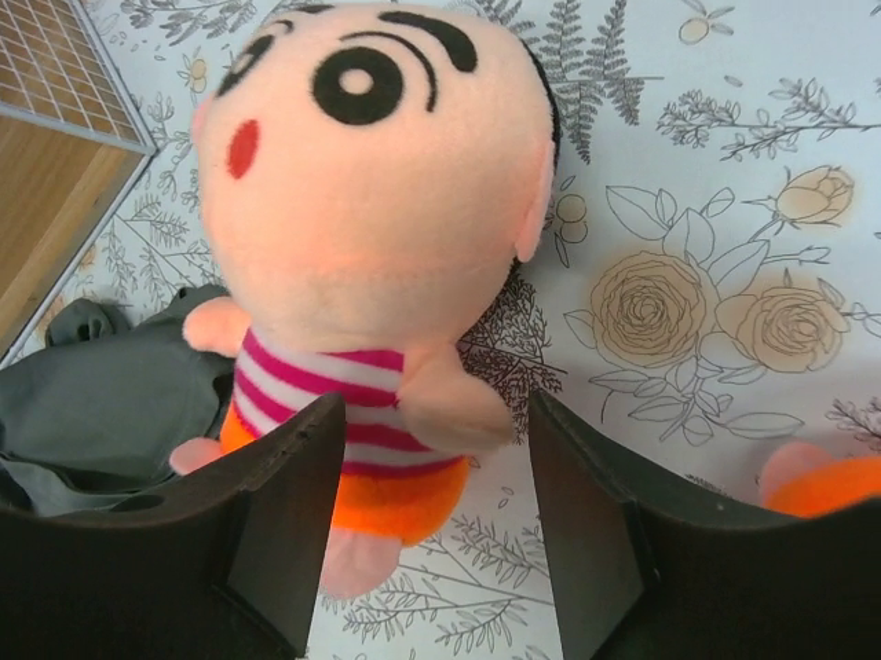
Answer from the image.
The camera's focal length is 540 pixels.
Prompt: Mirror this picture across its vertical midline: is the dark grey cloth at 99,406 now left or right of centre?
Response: right

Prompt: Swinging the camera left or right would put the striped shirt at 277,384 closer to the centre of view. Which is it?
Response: left

